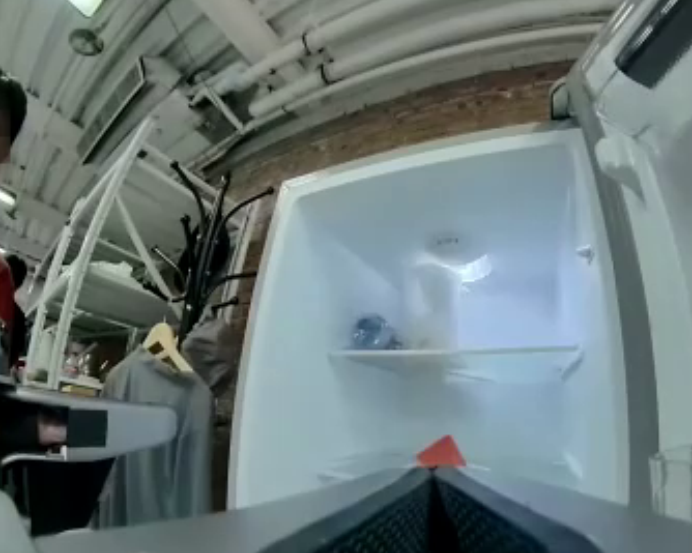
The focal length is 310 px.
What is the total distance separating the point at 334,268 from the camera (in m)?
0.592

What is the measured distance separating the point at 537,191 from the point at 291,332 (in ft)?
1.367

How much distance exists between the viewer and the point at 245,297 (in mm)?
1450

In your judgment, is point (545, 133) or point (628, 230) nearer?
point (628, 230)

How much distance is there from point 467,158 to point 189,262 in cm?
76.5

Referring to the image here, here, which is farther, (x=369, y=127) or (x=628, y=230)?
(x=369, y=127)

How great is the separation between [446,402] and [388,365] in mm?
169

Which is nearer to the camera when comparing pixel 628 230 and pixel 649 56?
pixel 649 56

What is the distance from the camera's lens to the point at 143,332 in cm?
199.2

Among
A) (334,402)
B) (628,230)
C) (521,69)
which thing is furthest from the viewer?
(521,69)

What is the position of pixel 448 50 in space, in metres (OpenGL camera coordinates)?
(0.394, 1.016, -1.205)

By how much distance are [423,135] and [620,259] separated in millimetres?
1314

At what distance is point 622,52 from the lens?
107 millimetres

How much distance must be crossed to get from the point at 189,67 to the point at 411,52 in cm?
148.8

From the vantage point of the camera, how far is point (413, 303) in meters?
0.594

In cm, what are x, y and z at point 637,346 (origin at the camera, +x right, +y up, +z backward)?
(18.3, -4.2, -14.1)

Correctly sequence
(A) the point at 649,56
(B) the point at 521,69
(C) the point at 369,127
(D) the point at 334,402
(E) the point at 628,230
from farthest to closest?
(C) the point at 369,127
(B) the point at 521,69
(D) the point at 334,402
(E) the point at 628,230
(A) the point at 649,56

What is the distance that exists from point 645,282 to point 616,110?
0.362 ft

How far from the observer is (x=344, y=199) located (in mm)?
501

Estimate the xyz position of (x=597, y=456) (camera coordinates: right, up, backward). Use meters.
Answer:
(0.277, -0.204, -0.243)

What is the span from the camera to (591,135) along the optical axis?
0.215m

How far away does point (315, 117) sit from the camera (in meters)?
1.844

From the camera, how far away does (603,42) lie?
0.393 ft
